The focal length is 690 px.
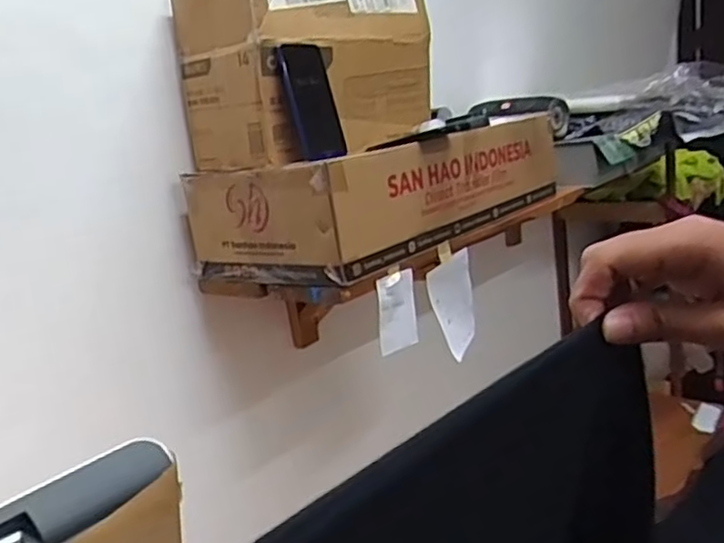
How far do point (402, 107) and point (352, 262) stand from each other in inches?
13.09

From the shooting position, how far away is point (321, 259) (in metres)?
0.85

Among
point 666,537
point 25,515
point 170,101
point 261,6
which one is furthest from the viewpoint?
point 666,537

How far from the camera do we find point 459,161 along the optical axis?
102.3cm

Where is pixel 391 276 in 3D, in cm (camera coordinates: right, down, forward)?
(3.9, 0.7, 91.7)

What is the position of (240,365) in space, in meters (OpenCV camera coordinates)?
(-0.234, 0.182, 1.333)

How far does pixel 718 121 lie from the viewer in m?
1.38

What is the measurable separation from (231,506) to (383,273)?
46.2cm

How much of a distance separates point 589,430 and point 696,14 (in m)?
2.66

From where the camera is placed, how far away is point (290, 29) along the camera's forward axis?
0.91 metres

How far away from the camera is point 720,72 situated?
137.2cm

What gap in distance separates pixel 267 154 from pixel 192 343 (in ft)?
1.16

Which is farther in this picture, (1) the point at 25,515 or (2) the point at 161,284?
(2) the point at 161,284

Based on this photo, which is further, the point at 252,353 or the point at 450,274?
the point at 252,353

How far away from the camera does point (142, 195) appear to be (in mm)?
1034

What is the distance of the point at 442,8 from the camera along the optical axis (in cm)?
173.5

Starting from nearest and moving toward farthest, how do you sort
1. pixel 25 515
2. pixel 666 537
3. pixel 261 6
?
pixel 25 515 → pixel 261 6 → pixel 666 537

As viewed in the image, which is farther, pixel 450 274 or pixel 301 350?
pixel 301 350

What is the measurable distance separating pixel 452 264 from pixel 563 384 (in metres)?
0.72

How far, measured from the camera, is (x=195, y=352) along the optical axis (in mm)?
1088

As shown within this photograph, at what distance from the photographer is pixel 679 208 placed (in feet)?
5.68

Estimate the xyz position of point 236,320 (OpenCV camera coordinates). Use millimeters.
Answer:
(-241, 93, 1320)

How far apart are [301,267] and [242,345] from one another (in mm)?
488
